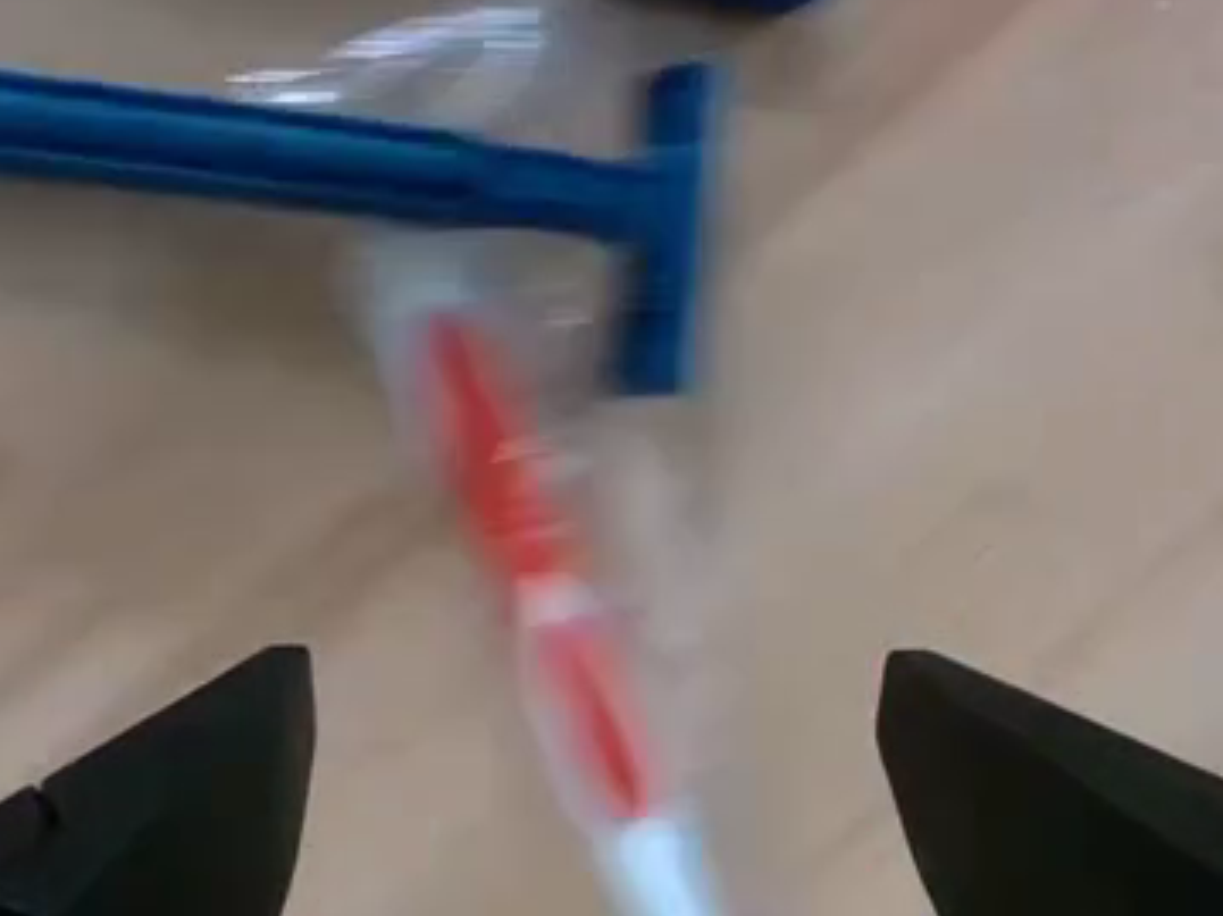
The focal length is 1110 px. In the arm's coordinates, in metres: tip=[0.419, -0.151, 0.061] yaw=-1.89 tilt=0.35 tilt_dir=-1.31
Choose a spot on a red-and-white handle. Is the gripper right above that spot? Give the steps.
Red-and-white handle: at (553, 628)
Going straight down, the gripper lands at: (473, 605)
Error right in the image ≈ 0.010 m
Error up in the image ≈ -0.003 m
Image right, in the arm's axes = (cos(yaw), sin(yaw)) = (cos(-1.89), sin(-1.89)) = (-0.314, -0.949)
Image up, in the arm's axes = (-sin(yaw), cos(yaw)) = (0.949, -0.314)
Move = error right * image right + error up * image up = 0.010 * (-0.314, -0.949) + (-0.003) * (0.949, -0.314) = (-0.006, -0.009) m
Goal = tip + move = (0.419, -0.151) + (-0.006, -0.009) = (0.413, -0.160) m
Distance to move = sqrt((-0.006)^2 + (-0.009)^2) = 0.011 m
Lined up (within 0.02 m)? 0.011 < 0.02, so yes
